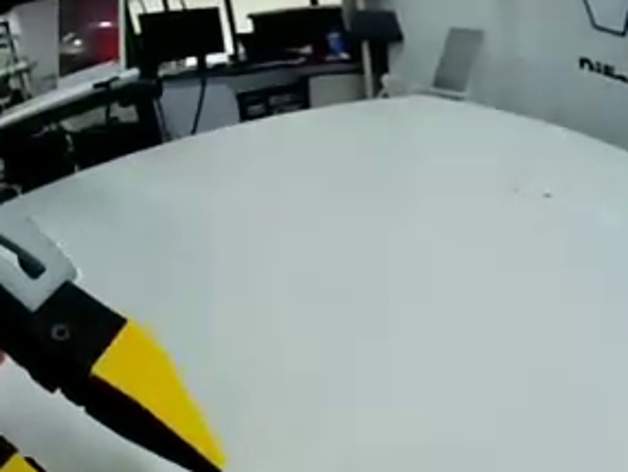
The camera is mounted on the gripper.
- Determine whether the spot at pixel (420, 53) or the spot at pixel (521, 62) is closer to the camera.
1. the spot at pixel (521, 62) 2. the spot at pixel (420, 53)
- 1
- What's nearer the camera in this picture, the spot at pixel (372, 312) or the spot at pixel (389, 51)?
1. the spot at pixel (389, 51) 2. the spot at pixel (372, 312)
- 2
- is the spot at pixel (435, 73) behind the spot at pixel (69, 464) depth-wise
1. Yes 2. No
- 1
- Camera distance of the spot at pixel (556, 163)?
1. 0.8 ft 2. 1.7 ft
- 2
